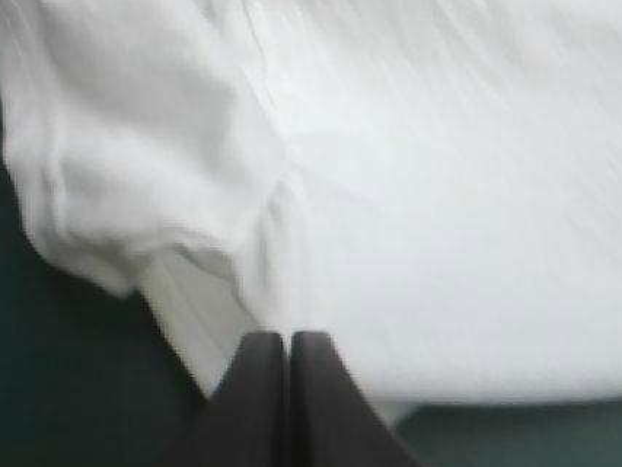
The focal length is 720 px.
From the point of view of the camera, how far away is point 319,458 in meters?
0.081

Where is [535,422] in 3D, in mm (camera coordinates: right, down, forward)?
(65, 55, 217)

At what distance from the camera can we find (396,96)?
255mm

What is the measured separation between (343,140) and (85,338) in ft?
0.339

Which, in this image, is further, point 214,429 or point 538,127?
point 538,127

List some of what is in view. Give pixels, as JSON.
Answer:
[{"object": "short sleeve", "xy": [118, 127]}]

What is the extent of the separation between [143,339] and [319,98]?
4.00 inches

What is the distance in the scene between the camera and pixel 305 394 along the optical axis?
0.096 meters

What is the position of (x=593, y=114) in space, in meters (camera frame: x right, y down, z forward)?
(0.101, -0.043, 0.261)

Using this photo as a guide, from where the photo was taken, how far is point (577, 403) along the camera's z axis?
22.0cm

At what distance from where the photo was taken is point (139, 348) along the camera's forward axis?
21.1cm

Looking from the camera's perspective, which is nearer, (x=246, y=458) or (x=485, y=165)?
(x=246, y=458)

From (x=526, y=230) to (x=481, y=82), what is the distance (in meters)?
0.060

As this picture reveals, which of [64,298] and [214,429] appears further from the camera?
[64,298]

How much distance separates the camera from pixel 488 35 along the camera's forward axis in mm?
267

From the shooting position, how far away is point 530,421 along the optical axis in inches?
8.56

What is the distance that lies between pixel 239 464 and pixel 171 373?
0.135m

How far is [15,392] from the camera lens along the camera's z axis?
203 millimetres
